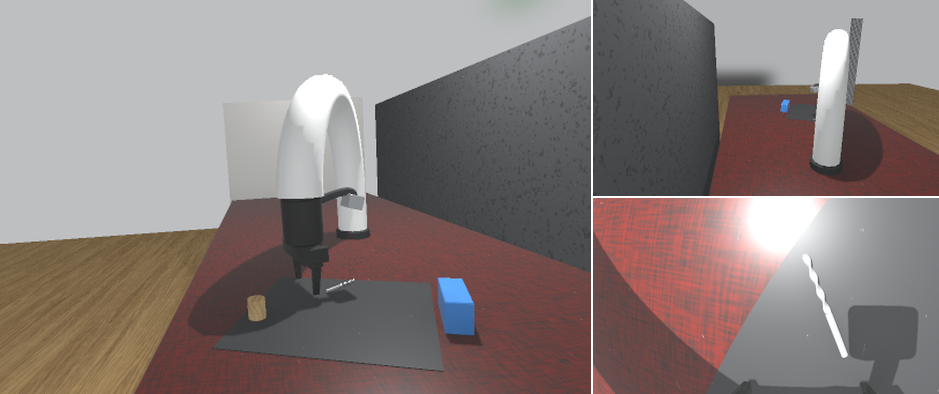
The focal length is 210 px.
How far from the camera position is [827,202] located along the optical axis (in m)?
0.12

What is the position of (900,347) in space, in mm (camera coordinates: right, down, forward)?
(88, 33, 117)

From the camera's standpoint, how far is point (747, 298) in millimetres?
141

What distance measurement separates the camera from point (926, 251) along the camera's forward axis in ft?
0.34

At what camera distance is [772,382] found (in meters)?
0.14

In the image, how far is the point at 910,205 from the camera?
104mm

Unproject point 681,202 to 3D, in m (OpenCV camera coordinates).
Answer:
(-0.067, -0.070, 0.146)

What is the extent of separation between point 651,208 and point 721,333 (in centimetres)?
12.0

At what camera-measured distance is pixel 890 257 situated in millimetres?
112

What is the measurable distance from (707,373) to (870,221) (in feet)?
0.53

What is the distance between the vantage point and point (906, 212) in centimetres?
10.5

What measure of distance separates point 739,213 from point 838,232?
0.07 metres

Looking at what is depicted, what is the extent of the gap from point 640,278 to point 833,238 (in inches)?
6.15

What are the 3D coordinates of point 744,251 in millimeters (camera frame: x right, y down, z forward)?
(-15, -29, 137)

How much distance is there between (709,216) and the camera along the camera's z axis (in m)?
0.14

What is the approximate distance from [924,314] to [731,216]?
14.3 centimetres

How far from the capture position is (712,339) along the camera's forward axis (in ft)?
0.50
